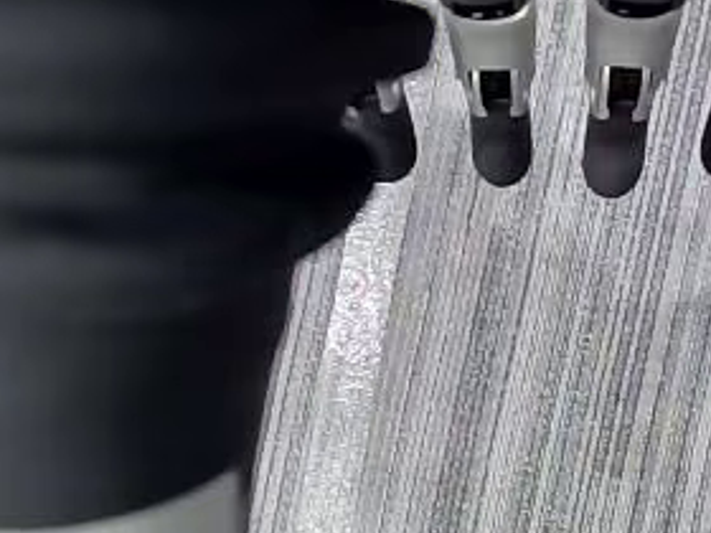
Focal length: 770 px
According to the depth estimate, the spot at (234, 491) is 74 millimeters from the camera.
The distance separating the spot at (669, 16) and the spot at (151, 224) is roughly 110 millimeters.
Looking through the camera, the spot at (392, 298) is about 674 millimeters away.
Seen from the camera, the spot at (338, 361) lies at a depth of 693 millimeters.
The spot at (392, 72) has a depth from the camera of 65 millimeters.
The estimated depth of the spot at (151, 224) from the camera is 58 millimeters.
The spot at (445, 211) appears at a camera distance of 656 millimeters.
